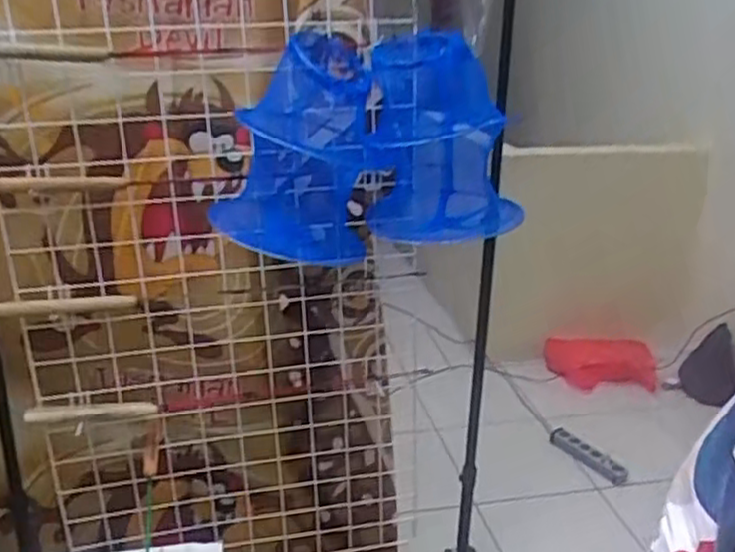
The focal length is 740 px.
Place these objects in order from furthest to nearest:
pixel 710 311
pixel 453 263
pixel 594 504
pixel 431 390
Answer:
pixel 710 311 → pixel 594 504 → pixel 431 390 → pixel 453 263

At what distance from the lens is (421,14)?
1030 mm

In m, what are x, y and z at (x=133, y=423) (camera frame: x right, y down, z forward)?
(-0.373, 0.236, 1.186)

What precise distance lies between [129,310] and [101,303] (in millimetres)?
46

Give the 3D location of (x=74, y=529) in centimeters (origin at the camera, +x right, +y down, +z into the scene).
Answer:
(-47.8, 41.3, 121.0)

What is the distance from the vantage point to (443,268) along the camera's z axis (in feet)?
3.903

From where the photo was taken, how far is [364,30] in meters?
1.042

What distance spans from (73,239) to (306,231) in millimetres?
340

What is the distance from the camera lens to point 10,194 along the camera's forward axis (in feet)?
3.260

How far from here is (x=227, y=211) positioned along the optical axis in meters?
1.048

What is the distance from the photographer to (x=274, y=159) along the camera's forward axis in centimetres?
104.8

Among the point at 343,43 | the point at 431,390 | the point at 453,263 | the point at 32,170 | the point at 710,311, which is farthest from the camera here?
the point at 710,311

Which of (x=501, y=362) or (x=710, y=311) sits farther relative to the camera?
(x=501, y=362)

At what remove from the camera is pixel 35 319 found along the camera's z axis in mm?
1048

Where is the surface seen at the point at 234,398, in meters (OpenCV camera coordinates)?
(-0.213, 0.196, 1.191)

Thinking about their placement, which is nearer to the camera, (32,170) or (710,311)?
(32,170)

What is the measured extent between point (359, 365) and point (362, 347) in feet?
0.215

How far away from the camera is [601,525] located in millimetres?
1982

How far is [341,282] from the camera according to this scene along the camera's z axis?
3.881 feet

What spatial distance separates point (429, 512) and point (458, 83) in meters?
1.389

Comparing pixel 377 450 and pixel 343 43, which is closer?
pixel 343 43

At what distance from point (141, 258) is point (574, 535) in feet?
4.618

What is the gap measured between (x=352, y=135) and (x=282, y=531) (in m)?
0.704
